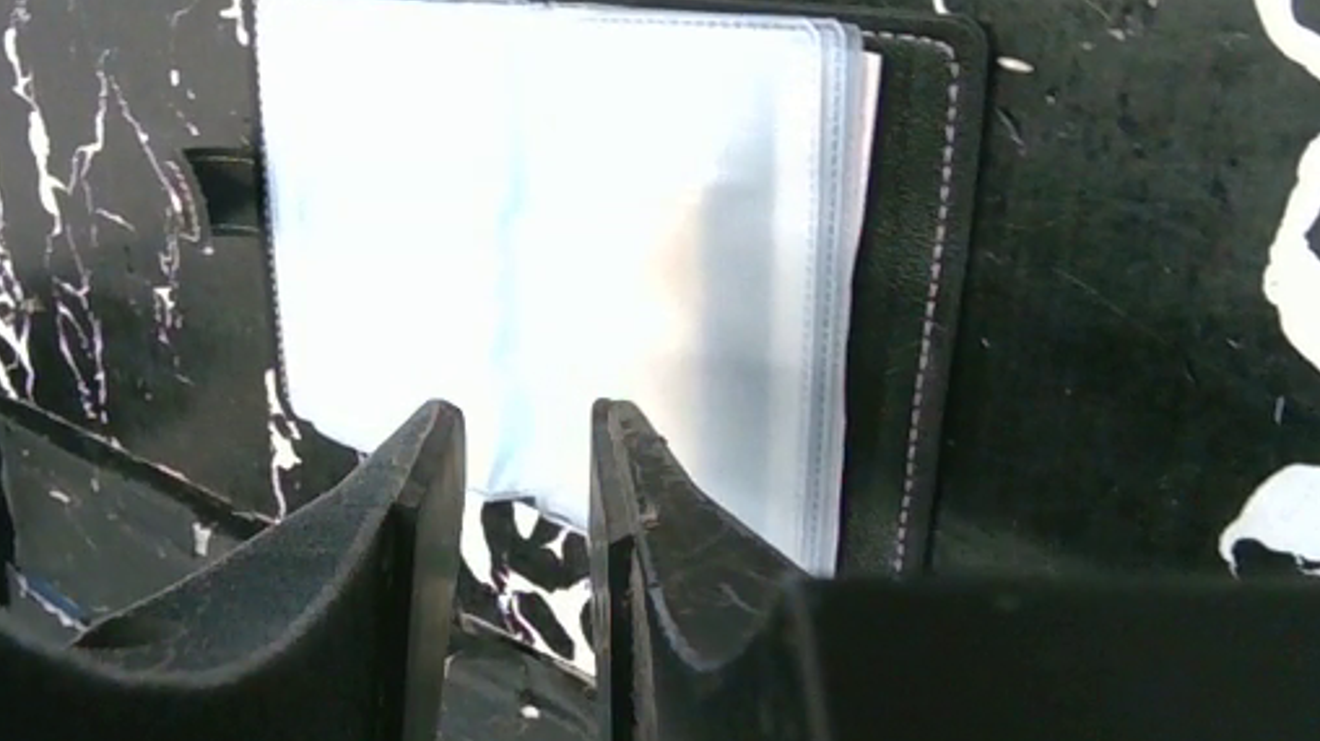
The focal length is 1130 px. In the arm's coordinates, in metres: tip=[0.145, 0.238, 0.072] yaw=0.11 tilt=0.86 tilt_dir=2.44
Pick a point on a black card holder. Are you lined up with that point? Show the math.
Black card holder: pixel (910, 269)
Going straight down, the gripper lands at: (699, 337)
Gap right in the image: about 0.030 m
Gap up in the image: about 0.015 m
Image right, in the arm's axes = (cos(yaw), sin(yaw)) = (cos(0.11), sin(0.11)) = (0.994, 0.110)
Image up, in the arm's axes = (-sin(yaw), cos(yaw)) = (-0.110, 0.994)
Move = gap right * image right + gap up * image up = 0.030 * (0.994, 0.110) + 0.015 * (-0.110, 0.994) = (0.028, 0.018) m
Goal = tip + move = (0.145, 0.238) + (0.028, 0.018) = (0.173, 0.256) m
Distance to move = sqrt(0.028^2 + 0.018^2) = 0.033 m
Lined up (within 0.02 m)? 0.033 >= 0.02, so no
